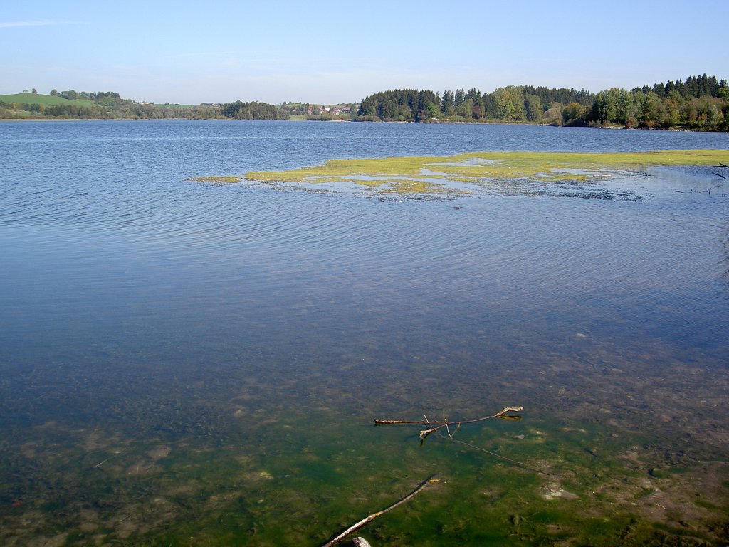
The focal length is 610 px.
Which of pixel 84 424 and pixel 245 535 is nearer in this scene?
pixel 245 535

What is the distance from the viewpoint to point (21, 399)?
287 inches

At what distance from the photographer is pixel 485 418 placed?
22.9 ft

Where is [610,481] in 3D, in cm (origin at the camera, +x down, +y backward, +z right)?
(199, -580, 235)

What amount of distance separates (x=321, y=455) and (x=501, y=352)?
12.1ft

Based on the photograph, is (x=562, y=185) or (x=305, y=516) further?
(x=562, y=185)

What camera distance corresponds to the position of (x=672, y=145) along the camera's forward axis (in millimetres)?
71188

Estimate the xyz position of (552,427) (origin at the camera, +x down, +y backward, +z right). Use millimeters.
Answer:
(1728, -6793, 2103)

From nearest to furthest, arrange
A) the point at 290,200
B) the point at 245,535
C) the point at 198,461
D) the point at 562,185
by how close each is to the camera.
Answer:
the point at 245,535 → the point at 198,461 → the point at 290,200 → the point at 562,185

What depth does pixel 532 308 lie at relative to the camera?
10867mm

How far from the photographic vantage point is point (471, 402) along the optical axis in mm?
7332

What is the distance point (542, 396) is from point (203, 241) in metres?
11.0

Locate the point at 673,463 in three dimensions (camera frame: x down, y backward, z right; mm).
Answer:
(1907, -6090, 3109)

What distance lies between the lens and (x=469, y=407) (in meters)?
7.23

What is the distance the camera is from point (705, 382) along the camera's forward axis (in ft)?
26.2

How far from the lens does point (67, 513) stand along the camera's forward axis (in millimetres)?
5273

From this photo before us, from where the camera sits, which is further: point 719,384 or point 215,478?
point 719,384

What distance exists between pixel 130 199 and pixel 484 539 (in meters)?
21.7

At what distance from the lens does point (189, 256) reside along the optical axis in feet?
47.1

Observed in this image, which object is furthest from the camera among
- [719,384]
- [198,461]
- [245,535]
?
[719,384]

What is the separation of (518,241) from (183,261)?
347 inches

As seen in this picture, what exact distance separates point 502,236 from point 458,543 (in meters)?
13.1

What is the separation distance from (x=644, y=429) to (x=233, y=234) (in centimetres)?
1260
